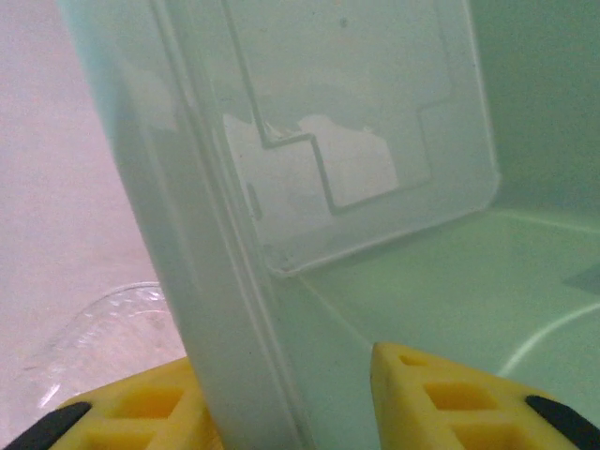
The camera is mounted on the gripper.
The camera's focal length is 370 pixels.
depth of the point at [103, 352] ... 23.1 centimetres.
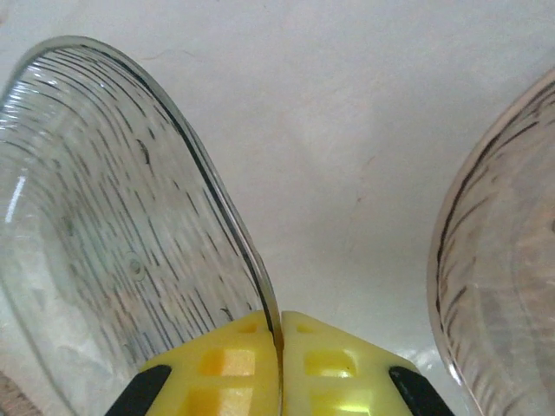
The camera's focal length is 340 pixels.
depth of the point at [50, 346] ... 16.3 centimetres.
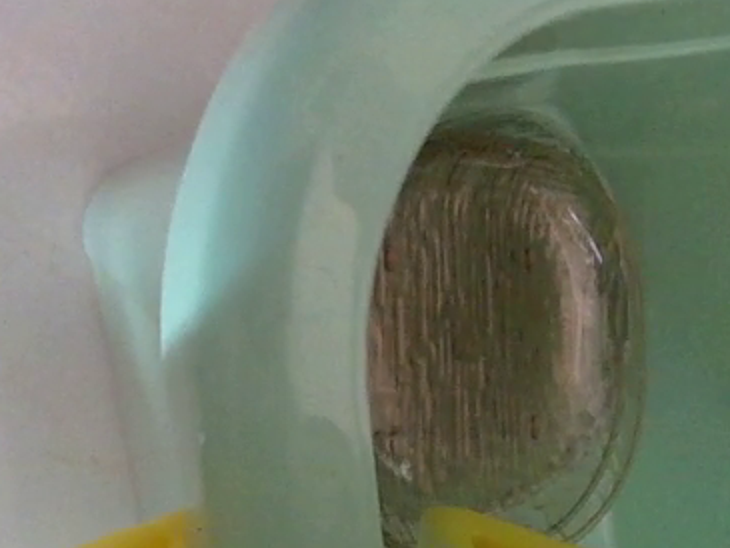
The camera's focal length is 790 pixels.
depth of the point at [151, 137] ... 24.2 centimetres.
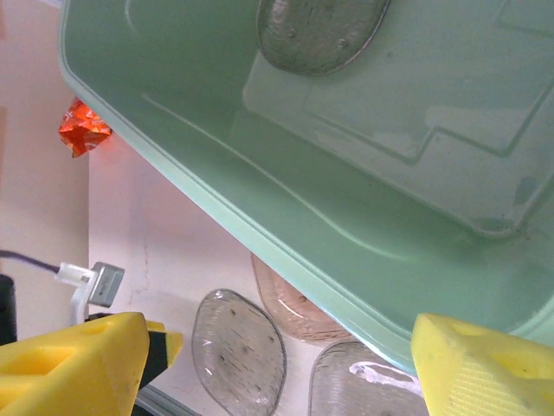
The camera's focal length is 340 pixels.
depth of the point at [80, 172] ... 69.0 centimetres.
